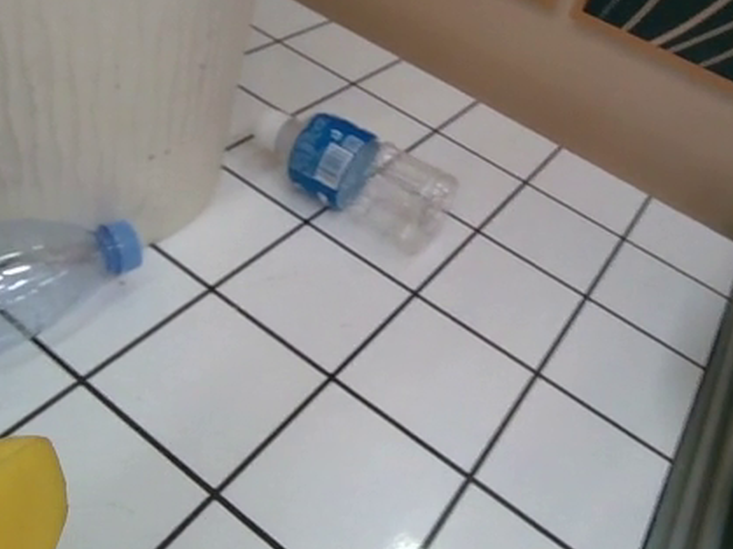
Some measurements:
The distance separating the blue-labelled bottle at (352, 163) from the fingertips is 418 mm.
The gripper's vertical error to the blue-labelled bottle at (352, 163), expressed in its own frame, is 113 mm down.
